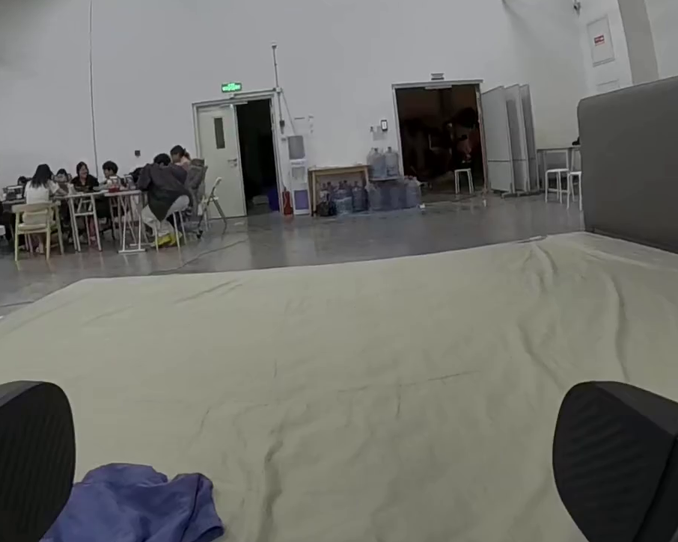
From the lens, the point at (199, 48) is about 631.1 centimetres away.
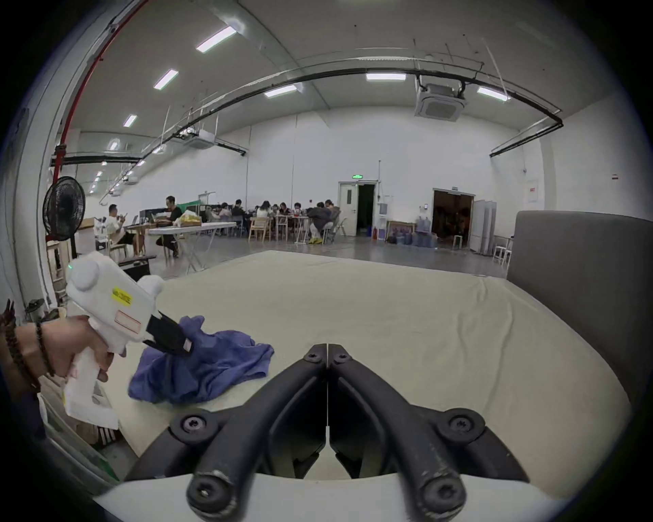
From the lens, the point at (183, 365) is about 25.1 centimetres away.
